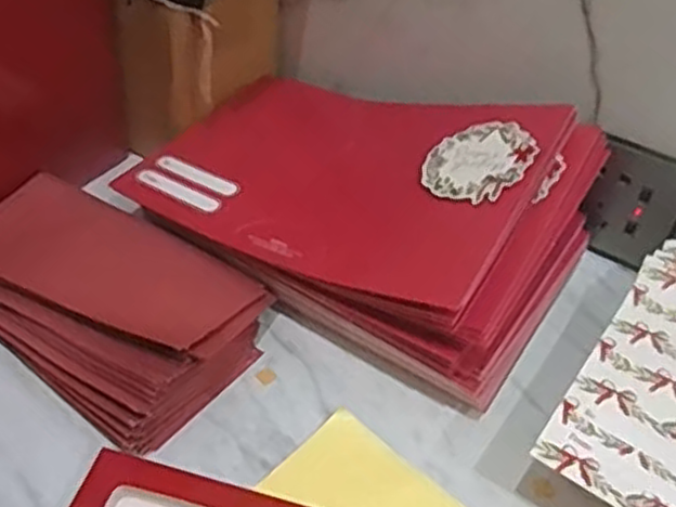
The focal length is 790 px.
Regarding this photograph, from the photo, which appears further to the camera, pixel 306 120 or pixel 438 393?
pixel 306 120

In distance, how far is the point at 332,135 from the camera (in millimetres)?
546

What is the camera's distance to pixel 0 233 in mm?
478

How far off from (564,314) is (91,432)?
0.313 meters

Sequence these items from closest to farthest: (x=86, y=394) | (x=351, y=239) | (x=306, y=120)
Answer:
(x=86, y=394), (x=351, y=239), (x=306, y=120)

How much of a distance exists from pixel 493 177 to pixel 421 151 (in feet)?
0.206

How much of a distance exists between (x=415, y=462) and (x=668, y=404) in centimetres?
14.1

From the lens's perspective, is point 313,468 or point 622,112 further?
point 622,112

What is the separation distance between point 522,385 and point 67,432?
0.269m

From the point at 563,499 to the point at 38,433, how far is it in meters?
0.289

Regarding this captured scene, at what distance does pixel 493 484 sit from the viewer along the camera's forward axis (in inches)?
17.11

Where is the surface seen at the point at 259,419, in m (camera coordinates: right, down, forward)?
(-0.045, 0.095, 0.451)

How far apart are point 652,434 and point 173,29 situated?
15.15 inches

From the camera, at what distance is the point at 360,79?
60.9 cm

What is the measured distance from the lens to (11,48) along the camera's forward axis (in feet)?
1.886

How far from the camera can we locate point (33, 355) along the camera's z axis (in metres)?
0.447

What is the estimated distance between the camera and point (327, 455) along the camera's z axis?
0.436 metres

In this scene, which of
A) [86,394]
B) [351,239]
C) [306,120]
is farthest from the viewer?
[306,120]

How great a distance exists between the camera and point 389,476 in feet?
1.414

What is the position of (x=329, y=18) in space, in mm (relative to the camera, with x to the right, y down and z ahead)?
(-6, -177, 594)

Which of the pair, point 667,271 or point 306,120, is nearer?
point 667,271

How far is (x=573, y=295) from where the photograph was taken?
546mm

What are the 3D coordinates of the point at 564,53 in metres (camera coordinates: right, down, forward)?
(0.149, -0.131, 0.514)
